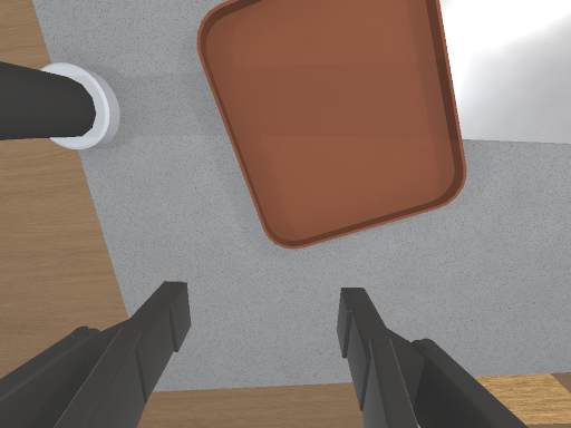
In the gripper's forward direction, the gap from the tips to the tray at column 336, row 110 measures 22.3 centimeters.
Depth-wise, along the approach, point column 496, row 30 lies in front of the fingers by 22.6 centimeters.
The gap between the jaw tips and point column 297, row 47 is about 27.5 centimeters.
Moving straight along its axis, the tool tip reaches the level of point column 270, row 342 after 21.7 centimeters.
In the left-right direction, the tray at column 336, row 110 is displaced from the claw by 6.2 centimeters to the right.
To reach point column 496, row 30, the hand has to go right.
